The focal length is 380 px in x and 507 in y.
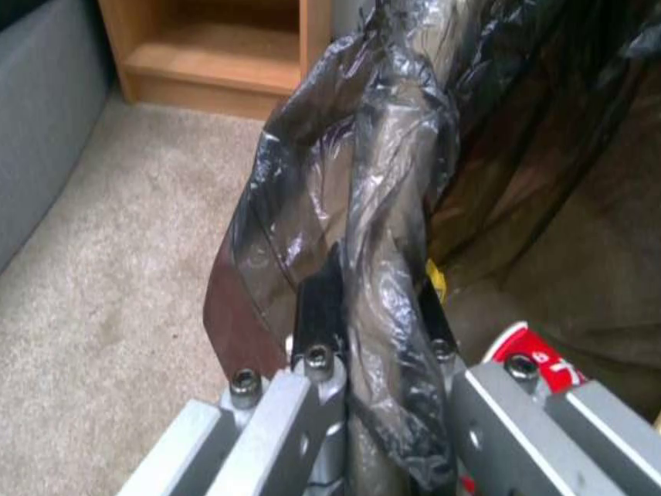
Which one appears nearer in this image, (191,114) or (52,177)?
(52,177)

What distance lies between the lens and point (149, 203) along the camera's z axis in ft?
2.029

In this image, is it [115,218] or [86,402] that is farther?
[115,218]

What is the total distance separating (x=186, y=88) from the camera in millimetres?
758

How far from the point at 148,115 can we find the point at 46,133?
0.654ft

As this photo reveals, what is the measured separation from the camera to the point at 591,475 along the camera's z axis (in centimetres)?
6.6

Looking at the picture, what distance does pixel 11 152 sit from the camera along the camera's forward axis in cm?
51.7

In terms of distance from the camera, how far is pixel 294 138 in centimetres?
16.5

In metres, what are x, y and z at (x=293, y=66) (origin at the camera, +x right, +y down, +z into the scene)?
(-0.074, -0.272, 0.759)

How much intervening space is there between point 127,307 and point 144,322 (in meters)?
0.033

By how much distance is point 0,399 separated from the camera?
0.423 metres

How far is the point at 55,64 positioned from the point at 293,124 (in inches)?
24.37

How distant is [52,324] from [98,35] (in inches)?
17.20

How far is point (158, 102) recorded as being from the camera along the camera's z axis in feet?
2.536

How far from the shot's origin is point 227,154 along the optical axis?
0.701m

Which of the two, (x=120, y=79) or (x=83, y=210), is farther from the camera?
(x=120, y=79)

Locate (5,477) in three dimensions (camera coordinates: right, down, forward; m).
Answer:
(-0.331, 0.176, 0.378)
